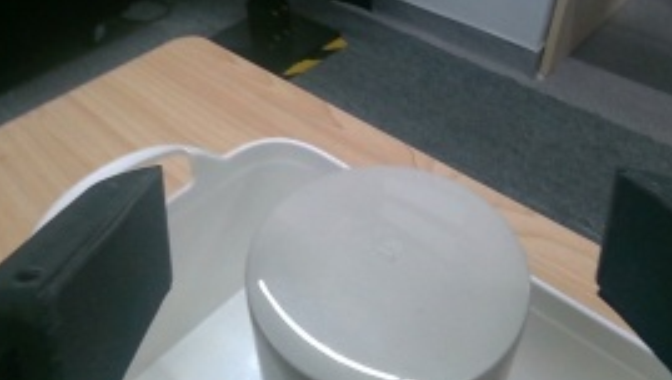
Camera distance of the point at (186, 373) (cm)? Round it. 29cm
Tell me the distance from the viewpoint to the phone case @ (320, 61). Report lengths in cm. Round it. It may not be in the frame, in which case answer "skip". skip
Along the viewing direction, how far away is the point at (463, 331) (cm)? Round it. 10cm
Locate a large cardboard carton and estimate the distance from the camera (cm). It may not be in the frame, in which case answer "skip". skip
